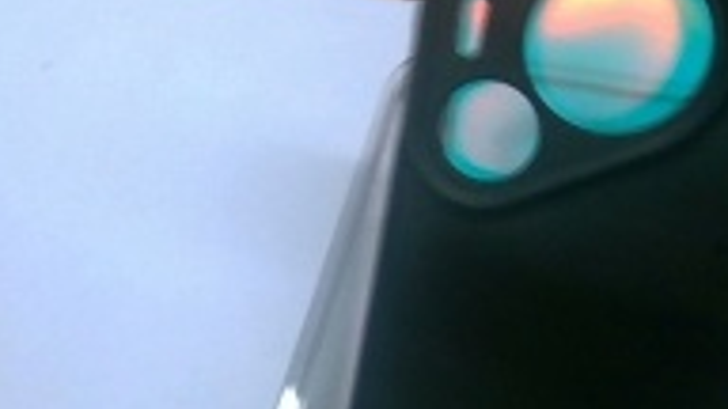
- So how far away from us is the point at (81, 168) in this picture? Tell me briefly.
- Depth: 25.4 centimeters.
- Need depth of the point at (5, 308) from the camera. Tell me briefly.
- Roughly 23.3 centimeters from the viewpoint.
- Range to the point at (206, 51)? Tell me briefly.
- 27.1 centimeters from the camera.
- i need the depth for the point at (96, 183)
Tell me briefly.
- Roughly 25.0 centimeters.
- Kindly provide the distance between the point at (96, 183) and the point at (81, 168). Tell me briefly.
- approx 0.8 centimeters
